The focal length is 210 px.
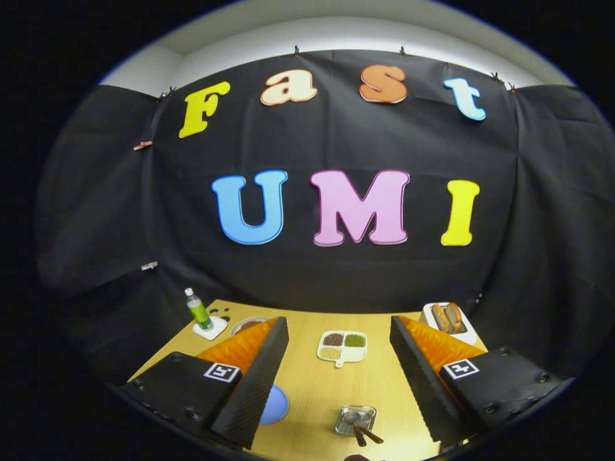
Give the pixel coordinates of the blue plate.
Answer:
[276,405]

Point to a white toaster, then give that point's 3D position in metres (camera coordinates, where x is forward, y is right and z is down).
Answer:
(449, 319), at (0.389, 0.344, 0.256)

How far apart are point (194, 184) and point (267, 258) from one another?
1.710ft

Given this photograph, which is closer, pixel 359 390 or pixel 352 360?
pixel 359 390

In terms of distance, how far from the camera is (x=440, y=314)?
16.46 inches

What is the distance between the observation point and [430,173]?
0.657 m

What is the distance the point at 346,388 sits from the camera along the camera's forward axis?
39.2 centimetres

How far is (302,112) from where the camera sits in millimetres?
693

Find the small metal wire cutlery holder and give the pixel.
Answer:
[355, 419]

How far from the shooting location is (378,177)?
700 mm

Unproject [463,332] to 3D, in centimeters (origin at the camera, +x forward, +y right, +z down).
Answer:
(34.5, 36.8, 28.7)

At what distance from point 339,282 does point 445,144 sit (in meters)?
0.773

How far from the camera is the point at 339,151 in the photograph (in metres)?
0.705

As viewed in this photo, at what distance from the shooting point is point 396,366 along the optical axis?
0.438 meters

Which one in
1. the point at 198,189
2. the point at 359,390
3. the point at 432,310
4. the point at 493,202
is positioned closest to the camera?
the point at 359,390

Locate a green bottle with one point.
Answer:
(198, 310)

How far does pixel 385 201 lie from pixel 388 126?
0.331m

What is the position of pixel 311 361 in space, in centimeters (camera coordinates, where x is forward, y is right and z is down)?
(52.7, -0.7, 45.8)

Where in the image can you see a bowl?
(247,325)

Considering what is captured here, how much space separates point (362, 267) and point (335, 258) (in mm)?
118

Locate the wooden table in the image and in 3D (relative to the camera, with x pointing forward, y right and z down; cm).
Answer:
(316, 385), at (42.3, 0.1, 48.1)

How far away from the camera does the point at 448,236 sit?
0.696m

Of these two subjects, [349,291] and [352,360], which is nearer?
[352,360]
